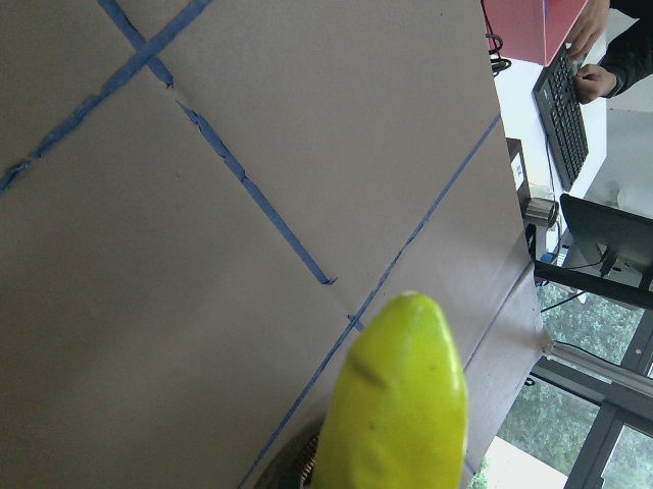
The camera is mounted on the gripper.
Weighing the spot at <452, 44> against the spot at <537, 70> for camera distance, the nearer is the spot at <452, 44>.
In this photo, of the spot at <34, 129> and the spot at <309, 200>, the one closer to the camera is the spot at <34, 129>.
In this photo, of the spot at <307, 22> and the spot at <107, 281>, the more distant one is the spot at <307, 22>.
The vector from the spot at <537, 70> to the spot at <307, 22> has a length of 767 mm.
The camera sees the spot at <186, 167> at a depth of 379 mm.
